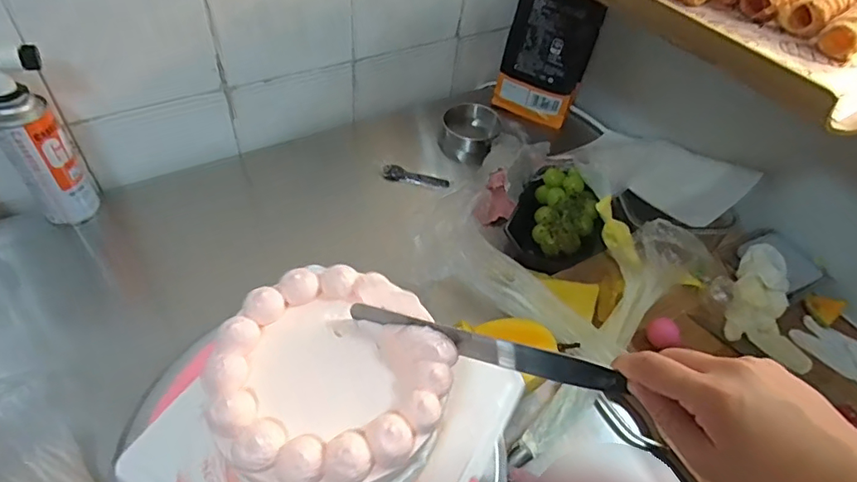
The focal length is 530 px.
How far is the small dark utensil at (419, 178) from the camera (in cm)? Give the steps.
Edge pixels: (381, 171), (450, 182)
True span ≈ 10.7 cm
Span in the image = sqrt((450 - 381)^2 + (182 - 171)^2) = 70 px
Distance = focal length * true span / span in the image = 530 * 10.7 / 70 = 81.0 cm
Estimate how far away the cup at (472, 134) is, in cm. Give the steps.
Edge pixels: (469, 102), (469, 165)
True span ≈ 10.7 cm
Span in the image = 165 - 102 = 63 px
Distance = focal length * true span / span in the image = 530 * 10.7 / 63 = 90.0 cm
